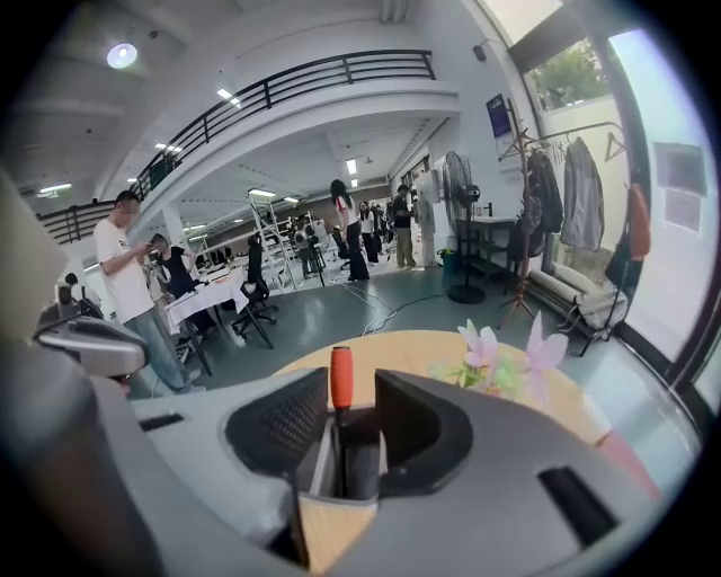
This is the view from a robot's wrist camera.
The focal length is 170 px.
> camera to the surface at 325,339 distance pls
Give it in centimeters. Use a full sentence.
The z-distance from the camera to the surface at 325,339 is 153.2 cm.
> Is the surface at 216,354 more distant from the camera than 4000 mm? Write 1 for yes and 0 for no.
0
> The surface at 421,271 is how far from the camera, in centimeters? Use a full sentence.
Looking through the camera, the surface at 421,271 is about 259.6 cm away.
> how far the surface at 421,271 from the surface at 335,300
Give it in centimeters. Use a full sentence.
In the real scene, the surface at 421,271 and the surface at 335,300 are separated by 144.9 cm, point to point.
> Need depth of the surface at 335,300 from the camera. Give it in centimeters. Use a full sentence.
The depth of the surface at 335,300 is 226.2 cm.
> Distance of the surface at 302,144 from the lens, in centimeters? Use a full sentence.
The surface at 302,144 is at a depth of 244.6 cm.
